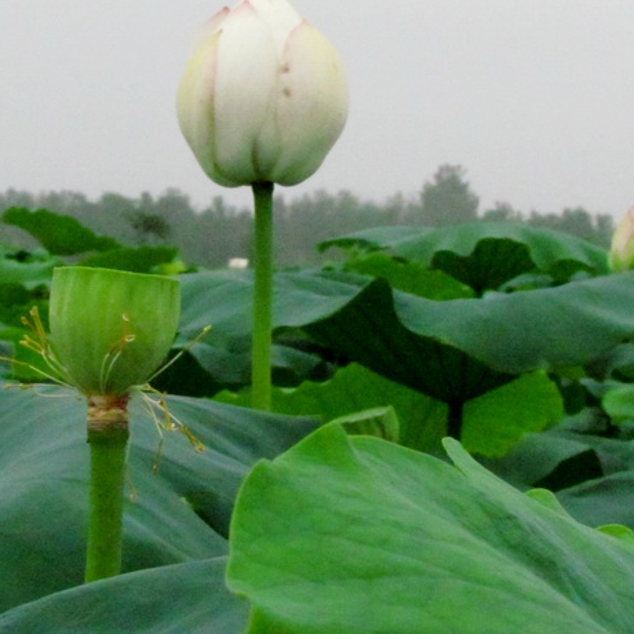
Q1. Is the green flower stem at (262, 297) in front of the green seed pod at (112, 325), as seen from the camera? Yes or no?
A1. no

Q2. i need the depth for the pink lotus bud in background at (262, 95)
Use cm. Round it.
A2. Around 119 cm.

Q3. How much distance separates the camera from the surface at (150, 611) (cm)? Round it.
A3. I'd estimate 78 cm.

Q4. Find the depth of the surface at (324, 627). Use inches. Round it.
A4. The depth is 25 in.

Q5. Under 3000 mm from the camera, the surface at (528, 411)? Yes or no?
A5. yes

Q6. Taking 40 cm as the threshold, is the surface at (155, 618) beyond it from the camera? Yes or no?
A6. yes

